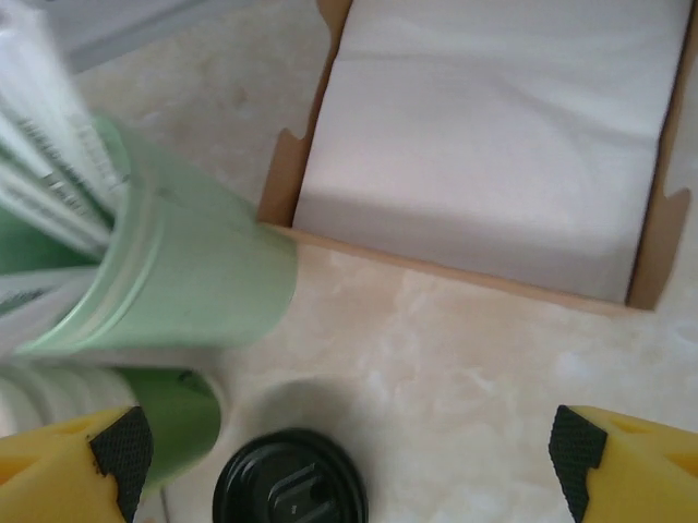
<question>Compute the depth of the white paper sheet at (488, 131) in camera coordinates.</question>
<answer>10.2 inches</answer>
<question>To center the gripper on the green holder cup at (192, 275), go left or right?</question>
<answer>Left</answer>
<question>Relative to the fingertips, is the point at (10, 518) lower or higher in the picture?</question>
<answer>Lower</answer>
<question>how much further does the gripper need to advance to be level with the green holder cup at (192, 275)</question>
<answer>4.1 inches</answer>
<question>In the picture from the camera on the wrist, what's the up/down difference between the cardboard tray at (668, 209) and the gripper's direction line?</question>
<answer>0.2 inches up</answer>
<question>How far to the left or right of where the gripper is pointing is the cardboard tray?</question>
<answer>6.3 inches right</answer>
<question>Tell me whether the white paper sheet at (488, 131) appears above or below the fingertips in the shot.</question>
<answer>Above</answer>
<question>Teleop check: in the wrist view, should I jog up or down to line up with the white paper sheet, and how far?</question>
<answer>1.3 inches up</answer>
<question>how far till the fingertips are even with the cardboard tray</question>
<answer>5.4 inches</answer>
